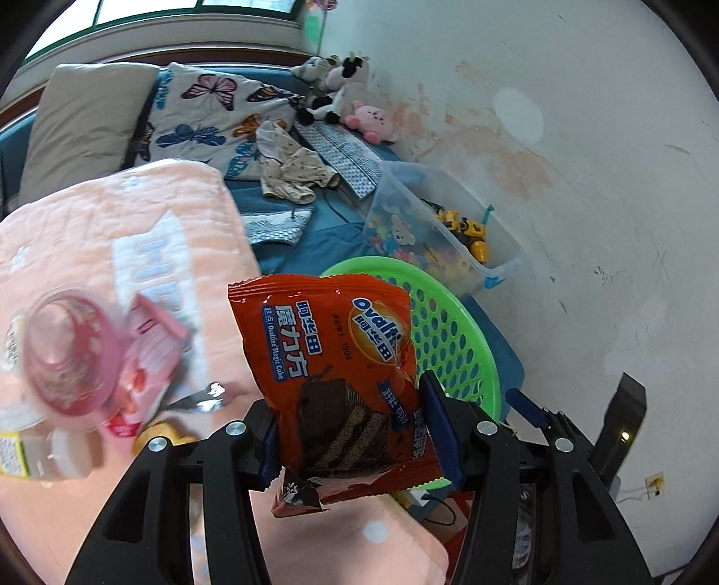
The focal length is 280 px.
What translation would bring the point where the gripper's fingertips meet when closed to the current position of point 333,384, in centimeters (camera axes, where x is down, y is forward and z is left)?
(-0.7, -3.7, 0.9)

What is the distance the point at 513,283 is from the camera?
0.798 metres

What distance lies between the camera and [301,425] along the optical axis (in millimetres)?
90

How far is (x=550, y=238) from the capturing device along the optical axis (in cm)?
65.6

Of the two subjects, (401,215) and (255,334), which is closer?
(255,334)

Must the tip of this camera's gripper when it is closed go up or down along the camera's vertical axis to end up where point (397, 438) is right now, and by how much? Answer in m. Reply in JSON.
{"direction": "down", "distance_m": 0.018}

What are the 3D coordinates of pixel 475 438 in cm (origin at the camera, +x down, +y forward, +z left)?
(4.0, 7.1, -3.5)

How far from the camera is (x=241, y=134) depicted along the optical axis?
0.787 meters

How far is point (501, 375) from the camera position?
0.754 metres

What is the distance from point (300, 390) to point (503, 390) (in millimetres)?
814

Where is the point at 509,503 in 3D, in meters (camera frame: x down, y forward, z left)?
(0.046, 0.045, -0.035)

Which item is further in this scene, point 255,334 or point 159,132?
point 159,132

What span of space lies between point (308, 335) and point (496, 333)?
0.898m

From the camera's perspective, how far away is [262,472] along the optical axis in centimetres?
6.6

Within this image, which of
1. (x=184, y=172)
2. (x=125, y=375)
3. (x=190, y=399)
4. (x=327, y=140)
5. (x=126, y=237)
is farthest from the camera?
(x=327, y=140)

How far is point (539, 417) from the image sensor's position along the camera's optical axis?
0.712 ft

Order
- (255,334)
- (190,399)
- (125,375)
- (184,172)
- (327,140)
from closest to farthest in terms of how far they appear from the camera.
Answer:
(255,334) < (125,375) < (190,399) < (184,172) < (327,140)

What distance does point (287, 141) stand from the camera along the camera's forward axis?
87.0 cm

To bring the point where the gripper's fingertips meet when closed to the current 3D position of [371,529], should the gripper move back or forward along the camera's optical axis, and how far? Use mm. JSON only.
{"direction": "forward", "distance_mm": 43}

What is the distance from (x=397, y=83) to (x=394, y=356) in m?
1.182

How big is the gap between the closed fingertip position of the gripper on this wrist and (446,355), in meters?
0.296

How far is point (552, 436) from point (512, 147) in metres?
0.806

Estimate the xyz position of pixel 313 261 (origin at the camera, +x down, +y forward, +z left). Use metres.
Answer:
(-0.119, 0.729, 0.121)

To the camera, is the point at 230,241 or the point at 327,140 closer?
the point at 230,241

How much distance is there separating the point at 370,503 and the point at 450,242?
1.766 feet

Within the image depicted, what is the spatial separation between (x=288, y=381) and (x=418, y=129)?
106.7 cm

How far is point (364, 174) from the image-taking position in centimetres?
84.6
